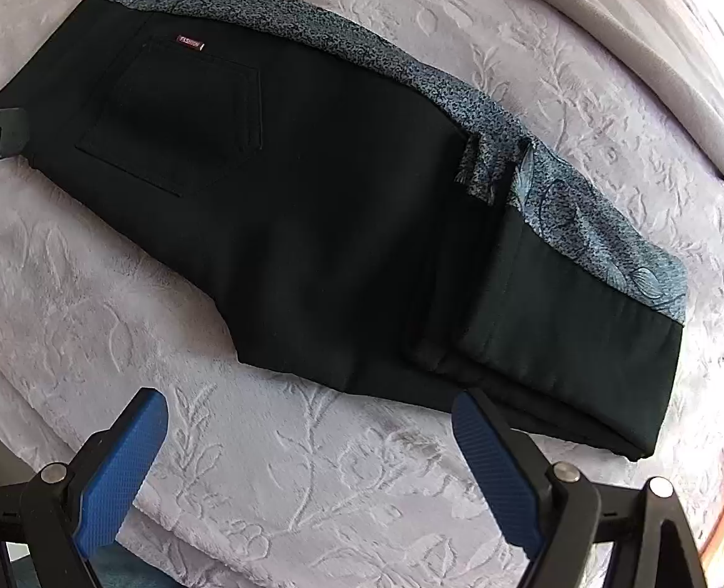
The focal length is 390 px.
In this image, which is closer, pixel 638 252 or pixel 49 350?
pixel 49 350

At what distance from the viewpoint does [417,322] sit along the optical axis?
19.7 centimetres

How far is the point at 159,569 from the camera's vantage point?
6.84 inches

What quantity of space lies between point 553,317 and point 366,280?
0.368 ft

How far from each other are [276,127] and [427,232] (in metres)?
0.103

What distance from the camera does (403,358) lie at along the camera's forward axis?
0.196m

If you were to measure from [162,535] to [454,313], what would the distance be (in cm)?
21.3

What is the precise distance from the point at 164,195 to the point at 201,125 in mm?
47

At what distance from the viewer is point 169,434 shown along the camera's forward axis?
184mm

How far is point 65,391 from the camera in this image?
0.569ft

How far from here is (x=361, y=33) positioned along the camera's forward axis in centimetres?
20.2

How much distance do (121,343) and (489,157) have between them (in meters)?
0.240

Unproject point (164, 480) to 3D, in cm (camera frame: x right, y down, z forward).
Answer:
(-10.9, 10.9, 17.9)

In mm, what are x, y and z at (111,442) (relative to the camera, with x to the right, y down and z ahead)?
(-60, 38, 74)

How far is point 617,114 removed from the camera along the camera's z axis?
0.826 ft

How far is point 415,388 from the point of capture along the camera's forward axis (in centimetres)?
19.8

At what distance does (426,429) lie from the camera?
0.694 ft

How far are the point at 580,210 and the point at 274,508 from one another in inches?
10.32

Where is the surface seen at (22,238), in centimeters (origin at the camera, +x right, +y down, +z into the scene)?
(-22.3, -3.6, 17.7)
